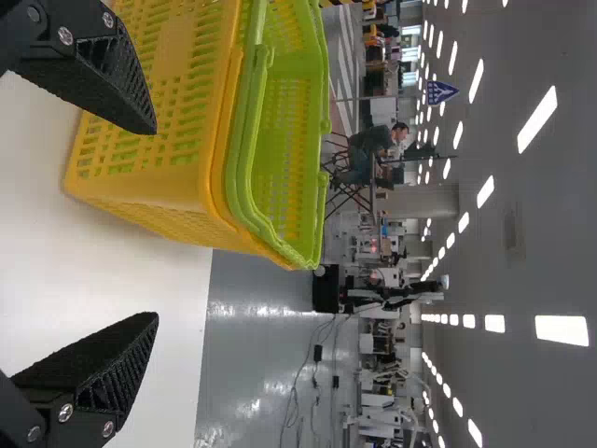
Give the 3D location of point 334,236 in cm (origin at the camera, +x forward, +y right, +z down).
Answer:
(598.2, 51.4, 24.0)

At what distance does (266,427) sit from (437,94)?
17.447ft

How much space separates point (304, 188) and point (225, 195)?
10.09 inches

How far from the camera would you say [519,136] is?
4.824 metres

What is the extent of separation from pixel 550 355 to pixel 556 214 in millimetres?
1575

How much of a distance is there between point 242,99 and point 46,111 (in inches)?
7.90

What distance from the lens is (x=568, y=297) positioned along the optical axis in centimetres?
365.2

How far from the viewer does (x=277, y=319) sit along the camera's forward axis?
3.207 metres

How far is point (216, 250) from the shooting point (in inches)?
85.28

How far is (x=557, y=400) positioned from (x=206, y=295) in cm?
473.2

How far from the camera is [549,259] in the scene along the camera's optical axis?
160.08 inches

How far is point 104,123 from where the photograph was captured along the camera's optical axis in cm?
33.8

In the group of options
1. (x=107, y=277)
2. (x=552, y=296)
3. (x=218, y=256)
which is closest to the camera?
(x=107, y=277)

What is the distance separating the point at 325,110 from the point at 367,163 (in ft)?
14.312

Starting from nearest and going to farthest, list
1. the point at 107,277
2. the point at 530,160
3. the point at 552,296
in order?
the point at 107,277 < the point at 552,296 < the point at 530,160

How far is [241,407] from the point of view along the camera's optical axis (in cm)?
246.2

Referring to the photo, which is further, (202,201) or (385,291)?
(385,291)

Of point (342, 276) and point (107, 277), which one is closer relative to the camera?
point (107, 277)

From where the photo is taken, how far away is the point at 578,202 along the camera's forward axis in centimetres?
345.6

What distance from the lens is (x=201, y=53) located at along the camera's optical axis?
0.310 meters

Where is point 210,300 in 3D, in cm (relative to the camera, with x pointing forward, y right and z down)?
(208.2, -52.3, 44.4)

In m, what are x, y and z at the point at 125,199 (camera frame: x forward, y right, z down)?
(0.317, -0.153, -0.020)

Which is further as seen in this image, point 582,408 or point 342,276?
point 342,276
